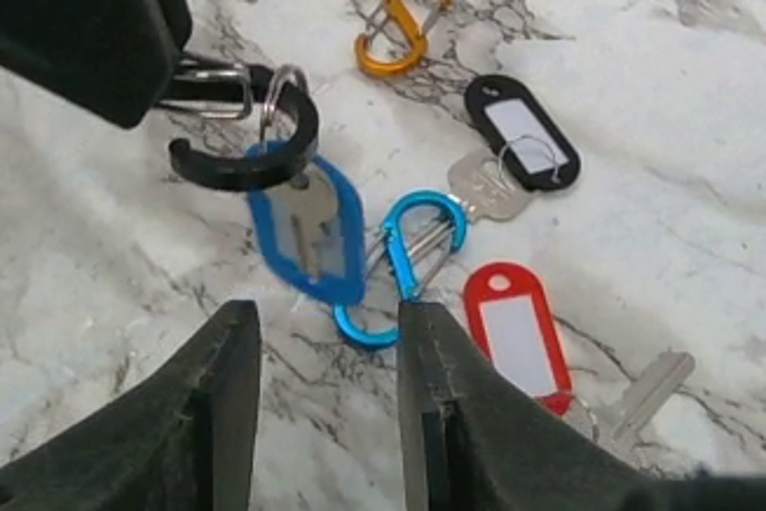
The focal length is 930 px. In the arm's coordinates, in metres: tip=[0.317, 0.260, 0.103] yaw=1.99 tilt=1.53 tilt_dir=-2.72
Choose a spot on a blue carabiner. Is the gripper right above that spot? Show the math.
Blue carabiner: pixel (394, 247)
Spot straight below the gripper: (327, 316)
Gap right in the picture: about 0.013 m
Gap up in the picture: about 0.070 m
Picture right, in the arm's axes = (cos(yaw), sin(yaw)) = (cos(1.99), sin(1.99)) = (-0.407, 0.913)
Picture up, in the arm's axes = (-sin(yaw), cos(yaw)) = (-0.913, -0.407)
Move = gap right * picture right + gap up * picture up = 0.013 * (-0.407, 0.913) + 0.070 * (-0.913, -0.407) = (-0.069, -0.017) m
Target = tip + move = (0.317, 0.260) + (-0.069, -0.017) = (0.248, 0.243) m
Distance to move = sqrt((-0.069)^2 + (-0.017)^2) = 0.071 m
Lined up (within 0.02 m)? 0.071 >= 0.02, so no
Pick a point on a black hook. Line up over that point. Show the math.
Black hook: pixel (221, 174)
Spot straight below the gripper: (327, 316)
Gap right in the picture: about -0.012 m
Gap up in the picture: about 0.000 m
Picture right, in the arm's axes = (cos(yaw), sin(yaw)) = (cos(1.99), sin(1.99)) = (-0.407, 0.913)
Picture up, in the arm's axes = (-sin(yaw), cos(yaw)) = (-0.913, -0.407)
Move = gap right * picture right + gap up * picture up = -0.012 * (-0.407, 0.913) + 0.000 * (-0.913, -0.407) = (0.005, -0.011) m
Target = tip + move = (0.317, 0.260) + (0.005, -0.011) = (0.322, 0.249) m
Distance to move = sqrt(0.005^2 + (-0.011)^2) = 0.012 m
Lined up to begin with (within 0.02 m)? 0.012 < 0.02, so yes
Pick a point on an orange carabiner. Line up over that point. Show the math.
Orange carabiner: pixel (394, 10)
Spot straight below the gripper: (327, 316)
Gap right in the picture: about 0.016 m
Gap up in the picture: about 0.165 m
Picture right, in the arm's axes = (cos(yaw), sin(yaw)) = (cos(1.99), sin(1.99)) = (-0.407, 0.913)
Picture up, in the arm's axes = (-sin(yaw), cos(yaw)) = (-0.913, -0.407)
Move = gap right * picture right + gap up * picture up = 0.016 * (-0.407, 0.913) + 0.165 * (-0.913, -0.407) = (-0.157, -0.053) m
Target = tip + move = (0.317, 0.260) + (-0.157, -0.053) = (0.160, 0.207) m
Distance to move = sqrt((-0.157)^2 + (-0.053)^2) = 0.166 m
Lined up to begin with (within 0.02 m)? 0.166 >= 0.02, so no
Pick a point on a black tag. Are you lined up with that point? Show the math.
Black tag: pixel (518, 130)
Spot straight below the gripper: (327, 316)
Gap right in the picture: about 0.052 m
Gap up in the picture: about 0.112 m
Picture right, in the arm's axes = (cos(yaw), sin(yaw)) = (cos(1.99), sin(1.99)) = (-0.407, 0.913)
Picture up, in the arm's axes = (-sin(yaw), cos(yaw)) = (-0.913, -0.407)
Move = gap right * picture right + gap up * picture up = 0.052 * (-0.407, 0.913) + 0.112 * (-0.913, -0.407) = (-0.123, 0.002) m
Target = tip + move = (0.317, 0.260) + (-0.123, 0.002) = (0.194, 0.262) m
Distance to move = sqrt((-0.123)^2 + 0.002^2) = 0.123 m
Lined up (within 0.02 m)? 0.123 >= 0.02, so no
